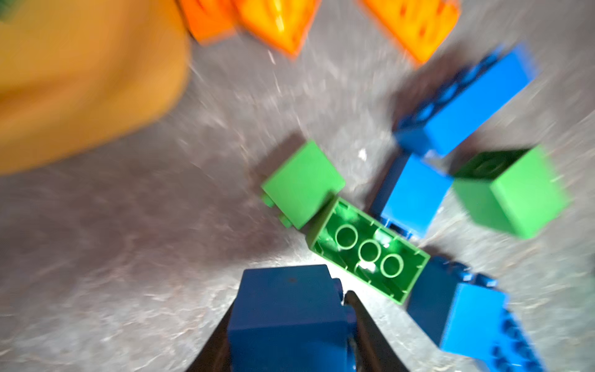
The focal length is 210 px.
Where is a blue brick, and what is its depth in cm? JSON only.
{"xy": [457, 304], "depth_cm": 11.6}
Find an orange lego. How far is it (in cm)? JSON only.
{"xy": [420, 22], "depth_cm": 12.4}
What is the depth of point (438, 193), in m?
0.127
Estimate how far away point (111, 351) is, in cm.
13.2
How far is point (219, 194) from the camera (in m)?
0.131
